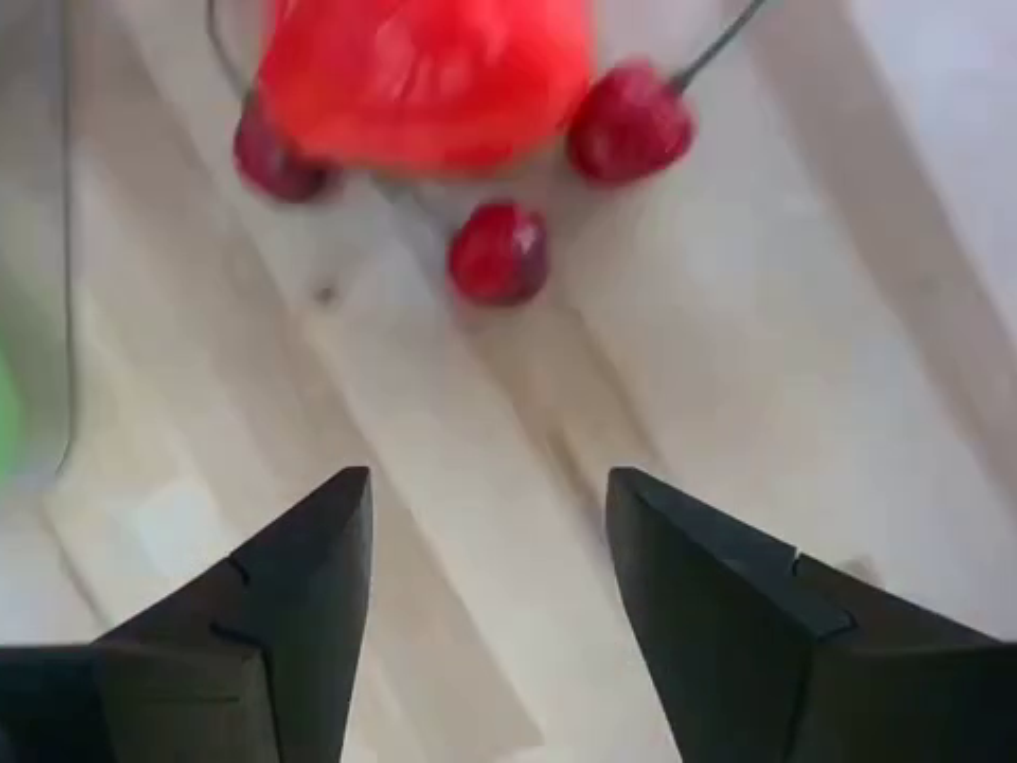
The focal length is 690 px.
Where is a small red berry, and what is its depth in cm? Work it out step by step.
Position in the image: (278, 168)
Edge pixels: (237, 127), (315, 196)
Size in pixels = √((315 - 237)² + (196 - 127)²) = 104 px
True size ≈ 2.1 cm
Depth = focal length × true size / size in pixels = 690 × 2.1 / 104 = 13.9 cm
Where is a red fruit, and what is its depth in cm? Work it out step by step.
Position in the image: (630, 134)
Edge pixels: (570, 157), (679, 95)
Size in pixels = √((679 - 570)² + (157 - 95)²) = 125 px
True size ≈ 2.2 cm
Depth = focal length × true size / size in pixels = 690 × 2.2 / 125 = 12.1 cm
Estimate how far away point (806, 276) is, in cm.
14.5
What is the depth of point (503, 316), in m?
0.157
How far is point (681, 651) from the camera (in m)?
0.083
